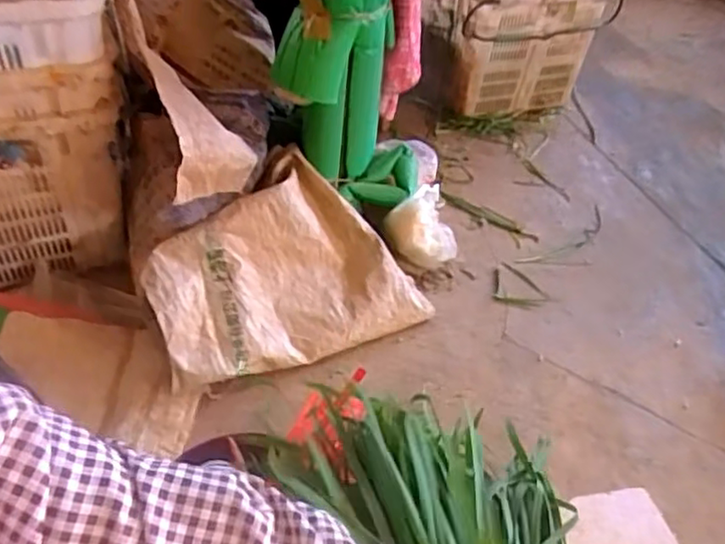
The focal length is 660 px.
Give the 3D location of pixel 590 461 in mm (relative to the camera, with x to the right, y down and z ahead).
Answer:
(380, 315, 1091)

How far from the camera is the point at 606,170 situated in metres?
1.911

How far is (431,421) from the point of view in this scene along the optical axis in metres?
0.684

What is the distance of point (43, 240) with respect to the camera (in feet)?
3.733

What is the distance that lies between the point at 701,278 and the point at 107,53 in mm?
1322

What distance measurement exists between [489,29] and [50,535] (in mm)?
1819

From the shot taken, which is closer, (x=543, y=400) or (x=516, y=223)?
(x=543, y=400)

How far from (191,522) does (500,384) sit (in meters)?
0.901

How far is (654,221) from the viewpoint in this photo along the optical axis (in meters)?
1.724

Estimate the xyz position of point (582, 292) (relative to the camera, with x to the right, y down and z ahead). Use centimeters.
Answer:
(48.2, 4.5, 144.1)

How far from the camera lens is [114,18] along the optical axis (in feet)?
3.143

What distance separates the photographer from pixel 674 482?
1.075 m

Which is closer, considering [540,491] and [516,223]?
[540,491]

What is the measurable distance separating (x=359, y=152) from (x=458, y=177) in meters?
0.468

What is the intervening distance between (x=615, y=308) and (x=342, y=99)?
726 mm

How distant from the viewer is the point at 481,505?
580 millimetres

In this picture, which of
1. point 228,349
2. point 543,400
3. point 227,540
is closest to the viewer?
point 227,540

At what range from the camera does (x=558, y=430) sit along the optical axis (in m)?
1.123

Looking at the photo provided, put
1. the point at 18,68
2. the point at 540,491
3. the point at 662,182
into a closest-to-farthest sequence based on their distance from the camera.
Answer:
1. the point at 540,491
2. the point at 18,68
3. the point at 662,182

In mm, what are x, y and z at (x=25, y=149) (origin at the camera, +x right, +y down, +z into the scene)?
(-513, -186, 1003)

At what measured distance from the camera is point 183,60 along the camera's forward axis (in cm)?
130.5

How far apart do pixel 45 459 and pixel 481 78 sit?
6.053ft

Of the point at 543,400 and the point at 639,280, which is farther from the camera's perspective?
the point at 639,280
